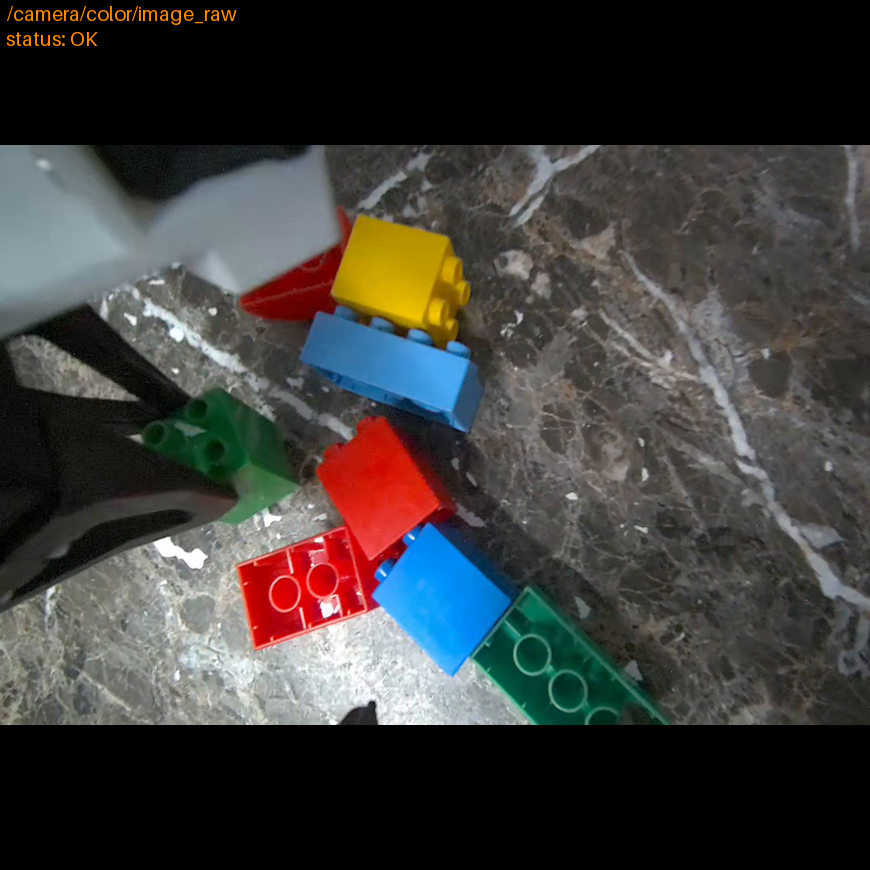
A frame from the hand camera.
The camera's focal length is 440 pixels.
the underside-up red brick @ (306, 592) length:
52 millimetres.
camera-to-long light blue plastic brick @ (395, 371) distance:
162 millimetres.
